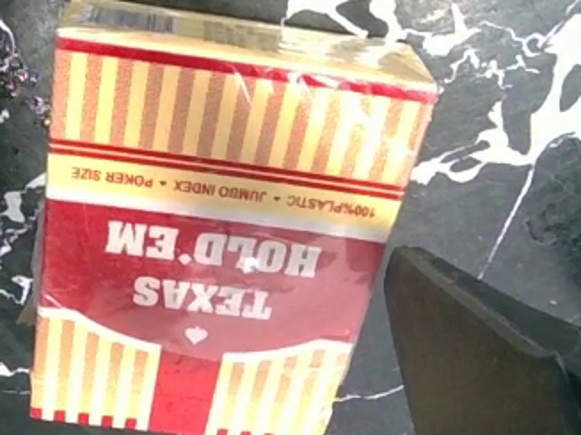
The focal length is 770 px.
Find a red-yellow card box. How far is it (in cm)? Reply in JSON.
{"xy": [222, 215], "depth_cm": 14.3}
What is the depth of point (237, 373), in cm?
16.2
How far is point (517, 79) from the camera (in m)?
0.15
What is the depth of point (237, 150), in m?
0.14
